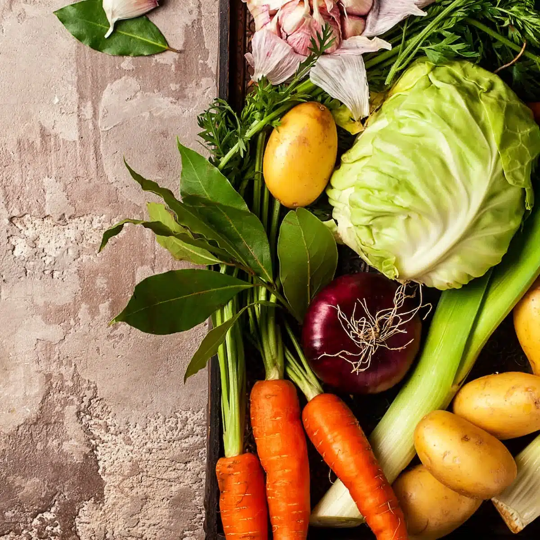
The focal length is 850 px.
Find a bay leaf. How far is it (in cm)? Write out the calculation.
Location: (218, 226)
Edges: (124, 161), (271, 262)
Apparent size = sqrt((271 - 124)**2 + (262 - 161)**2) = 178 px
Physical size ~ 12.0 cm
Depth = focal length * physical size / apparent size = 850 * 12.0 / 178 = 57.3 cm
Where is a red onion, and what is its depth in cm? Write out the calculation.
Location: (361, 333)
Edges: (334, 387), (389, 280)
Apparent size = sqrt((389 - 334)**2 + (387 - 280)**2) = 120 px
Physical size ~ 8.1 cm
Depth = focal length * physical size / apparent size = 850 * 8.1 / 120 = 57.4 cm
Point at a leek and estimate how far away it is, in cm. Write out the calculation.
Location: (412, 398)
Edges: (337, 525), (486, 275)
Apparent size = sqrt((486 - 337)**2 + (525 - 275)**2) = 291 px
Physical size ~ 20.1 cm
Depth = focal length * physical size / apparent size = 850 * 20.1 / 291 = 58.7 cm
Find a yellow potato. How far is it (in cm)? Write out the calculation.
Location: (301, 154)
Edges: (286, 205), (315, 102)
Apparent size = sqrt((315 - 286)**2 + (205 - 102)**2) = 107 px
Physical size ~ 7.2 cm
Depth = focal length * physical size / apparent size = 850 * 7.2 / 107 = 57.2 cm
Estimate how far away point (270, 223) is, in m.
0.614
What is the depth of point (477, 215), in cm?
53.7
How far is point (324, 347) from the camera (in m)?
0.571
